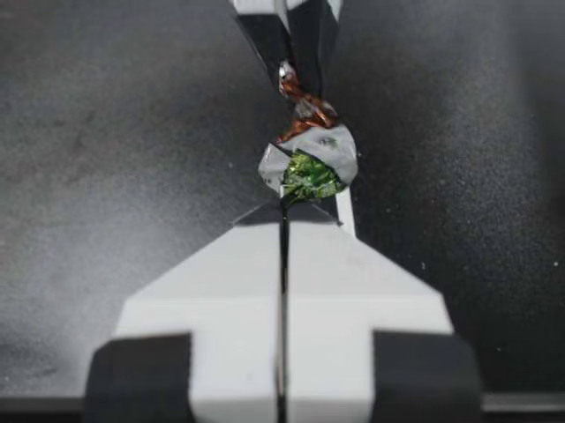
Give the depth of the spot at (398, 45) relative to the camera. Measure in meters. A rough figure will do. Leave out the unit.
0.39
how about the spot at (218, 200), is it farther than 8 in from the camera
Yes.
